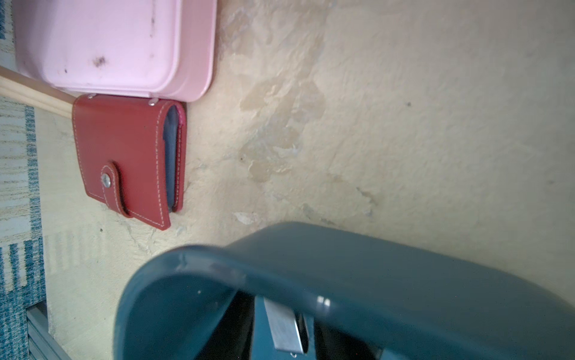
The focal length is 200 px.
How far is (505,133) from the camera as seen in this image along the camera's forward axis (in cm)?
7.2

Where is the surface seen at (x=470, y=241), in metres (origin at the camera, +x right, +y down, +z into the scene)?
(0.072, 0.022, 0.078)

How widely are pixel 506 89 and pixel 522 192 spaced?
3.4 centimetres

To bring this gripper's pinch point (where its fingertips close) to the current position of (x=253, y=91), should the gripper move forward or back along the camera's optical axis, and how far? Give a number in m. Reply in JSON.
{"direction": "forward", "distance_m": 0.018}

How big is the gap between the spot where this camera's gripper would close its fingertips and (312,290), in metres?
0.061

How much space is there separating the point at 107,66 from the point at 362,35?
143mm

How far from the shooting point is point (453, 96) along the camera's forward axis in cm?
7.7

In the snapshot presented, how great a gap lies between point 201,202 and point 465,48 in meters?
0.152

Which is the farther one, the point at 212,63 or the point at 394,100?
the point at 212,63

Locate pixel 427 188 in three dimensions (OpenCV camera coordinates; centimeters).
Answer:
(5.8, 0.4, 8.3)

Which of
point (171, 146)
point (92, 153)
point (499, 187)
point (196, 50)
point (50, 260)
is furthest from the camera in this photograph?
point (50, 260)

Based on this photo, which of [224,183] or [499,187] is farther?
[224,183]

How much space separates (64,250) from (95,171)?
0.161 metres

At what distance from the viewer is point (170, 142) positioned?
13.1cm

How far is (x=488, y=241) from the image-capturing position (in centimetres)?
7.6

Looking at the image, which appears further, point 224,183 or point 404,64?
point 224,183

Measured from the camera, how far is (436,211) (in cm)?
8.2

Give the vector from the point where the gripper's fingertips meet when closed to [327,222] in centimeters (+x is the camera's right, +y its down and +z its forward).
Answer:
(2.1, -3.0, 0.6)

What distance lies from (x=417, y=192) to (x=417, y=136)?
0.021 m

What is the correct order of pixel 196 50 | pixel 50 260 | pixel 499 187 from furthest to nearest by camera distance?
pixel 50 260
pixel 196 50
pixel 499 187

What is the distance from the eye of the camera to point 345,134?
95mm

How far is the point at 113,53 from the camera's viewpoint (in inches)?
4.59

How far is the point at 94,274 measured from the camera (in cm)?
21.4

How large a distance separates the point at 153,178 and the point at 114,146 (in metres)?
0.044

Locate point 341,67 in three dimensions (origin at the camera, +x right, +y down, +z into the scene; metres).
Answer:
(0.026, -0.048, 0.093)

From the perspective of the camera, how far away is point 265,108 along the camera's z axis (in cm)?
11.1

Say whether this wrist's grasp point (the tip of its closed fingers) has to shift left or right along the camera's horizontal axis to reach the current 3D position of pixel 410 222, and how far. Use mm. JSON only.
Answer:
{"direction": "right", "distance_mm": 53}
